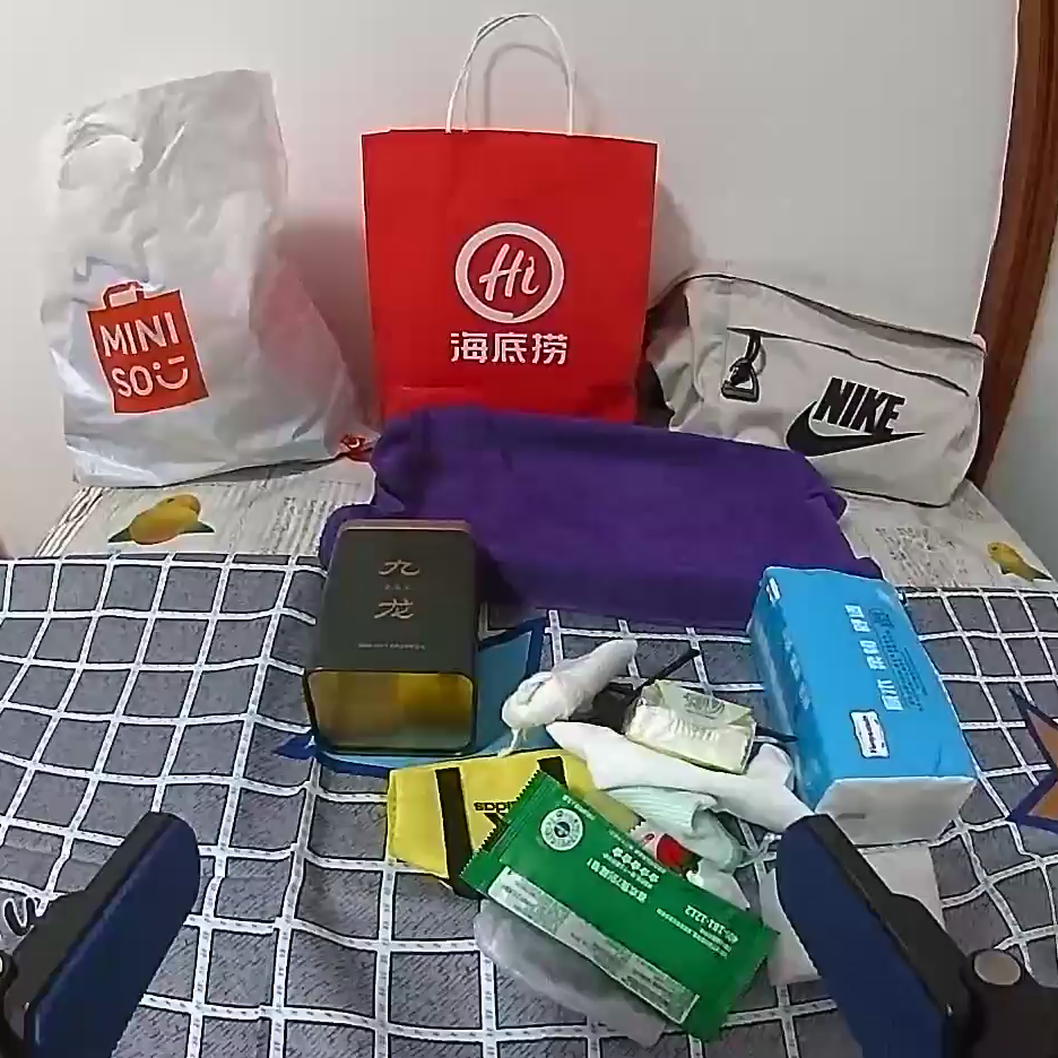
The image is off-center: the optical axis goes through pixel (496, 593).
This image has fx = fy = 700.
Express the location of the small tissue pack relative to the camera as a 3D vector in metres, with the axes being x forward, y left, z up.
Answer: (0.286, -0.085, -0.044)
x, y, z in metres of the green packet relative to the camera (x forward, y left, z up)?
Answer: (0.255, -0.044, -0.113)
